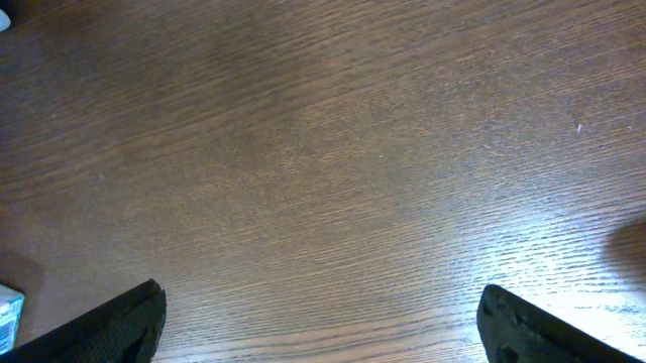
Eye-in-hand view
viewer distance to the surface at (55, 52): 21.4 centimetres
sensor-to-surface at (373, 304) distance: 21.0 centimetres
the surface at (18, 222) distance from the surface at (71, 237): 4.3 centimetres
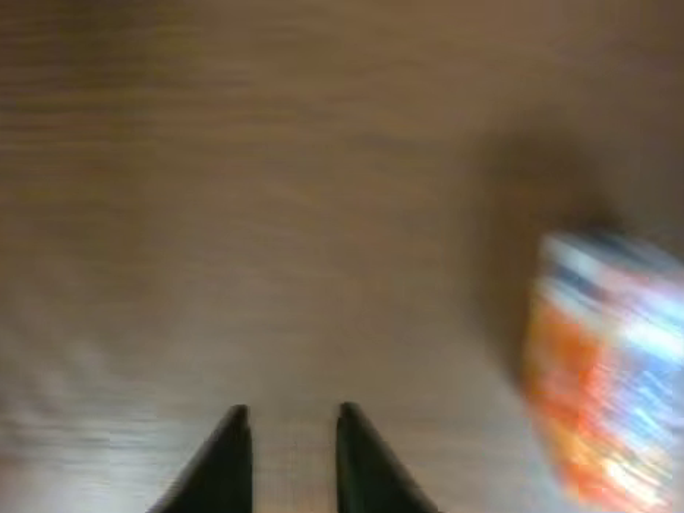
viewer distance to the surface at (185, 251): 20.4 centimetres
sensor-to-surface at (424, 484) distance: 21.9 centimetres
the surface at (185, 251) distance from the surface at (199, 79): 7.2 centimetres
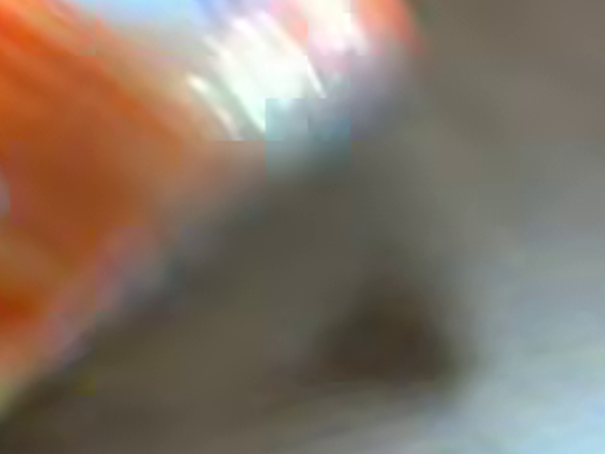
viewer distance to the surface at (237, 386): 10.9 centimetres
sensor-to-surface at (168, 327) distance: 10.6 centimetres
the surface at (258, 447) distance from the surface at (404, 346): 2.3 centimetres
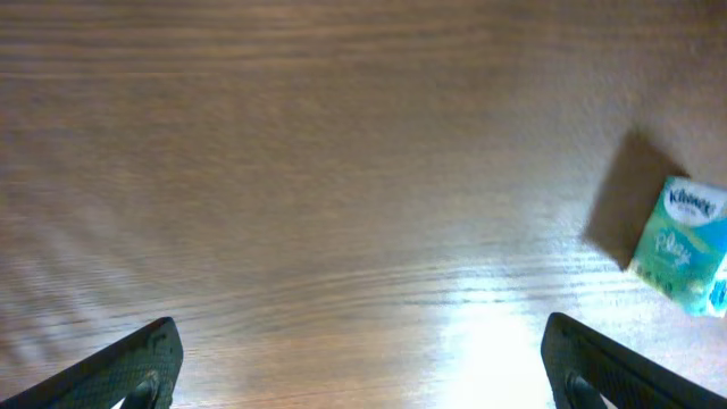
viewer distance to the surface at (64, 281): 22.8 centimetres
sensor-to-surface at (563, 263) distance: 26.4 centimetres
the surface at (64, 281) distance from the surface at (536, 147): 30.9 centimetres
